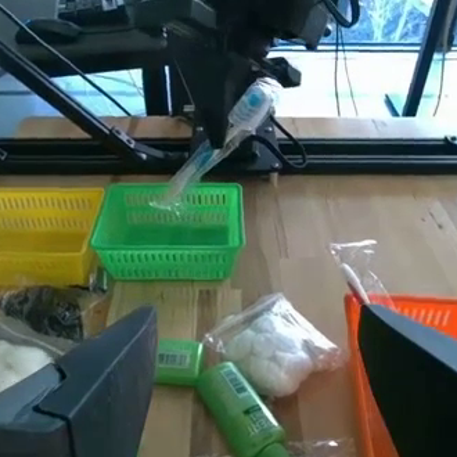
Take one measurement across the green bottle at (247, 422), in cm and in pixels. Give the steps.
True size: about 3.7 cm
Edge pixels: (226, 438), (267, 408)
Size in pixels = sqrt((267 - 226)^2 + (438 - 408)^2) = 51 px
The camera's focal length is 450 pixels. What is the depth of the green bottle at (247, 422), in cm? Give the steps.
Distance from the camera = focal length * true size / size in pixels = 450 * 3.7 / 51 = 32.6 cm
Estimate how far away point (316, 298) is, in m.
0.46
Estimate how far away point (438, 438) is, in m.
0.07
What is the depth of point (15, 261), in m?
0.43
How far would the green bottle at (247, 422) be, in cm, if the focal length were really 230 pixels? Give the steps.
Distance from the camera = focal length * true size / size in pixels = 230 * 3.7 / 51 = 16.7 cm
